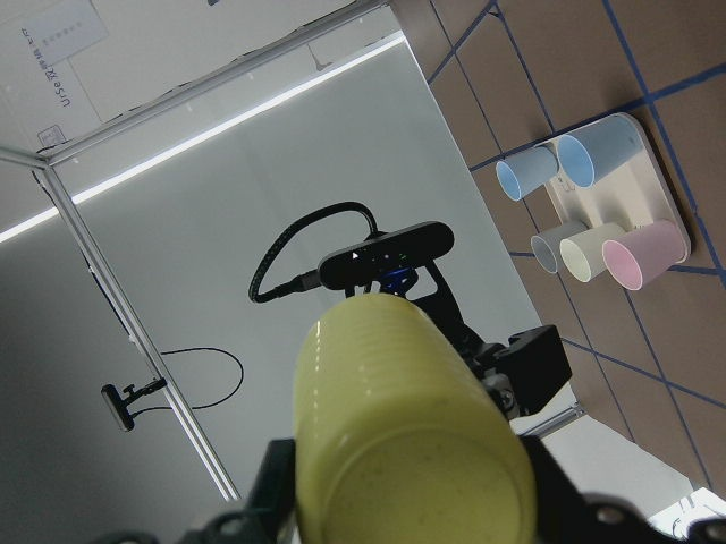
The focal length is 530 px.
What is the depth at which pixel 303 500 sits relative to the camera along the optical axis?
4.51 inches

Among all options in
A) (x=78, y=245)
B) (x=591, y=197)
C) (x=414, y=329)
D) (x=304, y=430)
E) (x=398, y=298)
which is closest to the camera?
(x=304, y=430)

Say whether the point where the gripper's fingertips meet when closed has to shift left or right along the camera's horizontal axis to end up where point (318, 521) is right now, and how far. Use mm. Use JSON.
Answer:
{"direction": "left", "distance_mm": 22}

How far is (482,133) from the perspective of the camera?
3.767 ft

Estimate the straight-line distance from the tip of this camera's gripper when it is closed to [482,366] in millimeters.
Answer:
98

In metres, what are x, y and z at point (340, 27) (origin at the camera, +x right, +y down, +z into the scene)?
(-0.062, -0.616, 1.328)

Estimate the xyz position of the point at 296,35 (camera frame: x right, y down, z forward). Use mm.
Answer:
(-168, -577, 1286)

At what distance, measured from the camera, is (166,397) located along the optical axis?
1.402m

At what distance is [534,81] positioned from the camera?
0.850 m

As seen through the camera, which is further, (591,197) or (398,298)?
(591,197)

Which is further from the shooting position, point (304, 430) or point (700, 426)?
point (700, 426)

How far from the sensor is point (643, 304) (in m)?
0.873

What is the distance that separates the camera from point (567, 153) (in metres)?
0.719

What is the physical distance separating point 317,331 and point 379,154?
2225 mm

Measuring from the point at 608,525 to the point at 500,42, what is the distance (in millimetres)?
920

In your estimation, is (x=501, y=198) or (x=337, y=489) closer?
(x=337, y=489)

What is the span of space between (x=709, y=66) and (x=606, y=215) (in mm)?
337

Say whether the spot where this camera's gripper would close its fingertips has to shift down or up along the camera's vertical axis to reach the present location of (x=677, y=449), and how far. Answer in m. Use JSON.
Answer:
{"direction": "down", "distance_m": 0.284}

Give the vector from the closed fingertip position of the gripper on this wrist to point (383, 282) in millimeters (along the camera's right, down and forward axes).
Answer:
(0, -51, 164)

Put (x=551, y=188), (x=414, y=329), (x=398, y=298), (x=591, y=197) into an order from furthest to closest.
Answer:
1. (x=551, y=188)
2. (x=591, y=197)
3. (x=398, y=298)
4. (x=414, y=329)

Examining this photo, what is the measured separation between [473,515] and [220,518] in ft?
0.178

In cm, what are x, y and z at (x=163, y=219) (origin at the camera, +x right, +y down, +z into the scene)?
(-87.3, -22.9, 228.8)

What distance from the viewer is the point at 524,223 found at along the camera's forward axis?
46.38 inches

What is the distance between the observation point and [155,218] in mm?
2285

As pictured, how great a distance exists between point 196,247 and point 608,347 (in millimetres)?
1765

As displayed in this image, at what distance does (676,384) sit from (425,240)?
784 mm

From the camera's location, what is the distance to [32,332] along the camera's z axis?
2220mm
